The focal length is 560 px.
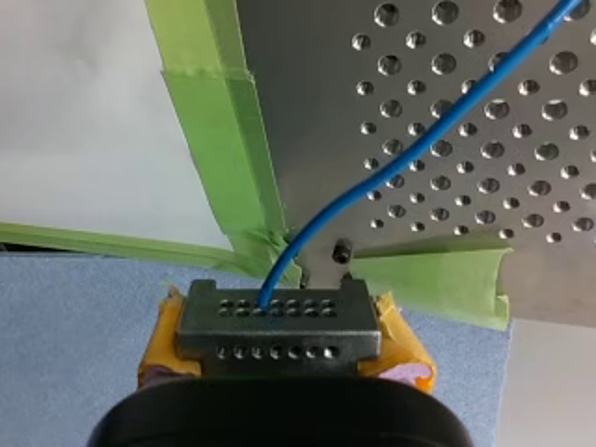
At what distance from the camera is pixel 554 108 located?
0.223 m

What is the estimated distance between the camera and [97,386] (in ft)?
1.589

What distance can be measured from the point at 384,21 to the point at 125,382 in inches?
15.19

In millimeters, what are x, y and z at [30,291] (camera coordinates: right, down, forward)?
(-213, 54, 436)

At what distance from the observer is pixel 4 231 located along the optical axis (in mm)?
416

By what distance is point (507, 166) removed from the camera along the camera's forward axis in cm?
24.5

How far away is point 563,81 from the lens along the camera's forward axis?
0.693ft

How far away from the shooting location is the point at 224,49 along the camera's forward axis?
0.781 feet

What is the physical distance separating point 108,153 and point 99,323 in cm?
18.5

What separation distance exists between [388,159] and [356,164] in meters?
0.016

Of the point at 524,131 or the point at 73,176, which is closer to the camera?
the point at 524,131

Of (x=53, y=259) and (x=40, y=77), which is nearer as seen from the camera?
(x=40, y=77)

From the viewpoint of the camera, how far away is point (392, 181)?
0.269 meters

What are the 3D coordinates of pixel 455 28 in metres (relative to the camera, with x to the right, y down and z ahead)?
(0.056, -0.069, 0.207)

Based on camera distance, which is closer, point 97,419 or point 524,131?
point 524,131

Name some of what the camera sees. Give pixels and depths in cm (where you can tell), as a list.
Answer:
- blue-grey sheet (10, 326): 45.9 cm
- blue cable (354, 192)

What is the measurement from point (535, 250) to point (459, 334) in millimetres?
138

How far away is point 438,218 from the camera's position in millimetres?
280
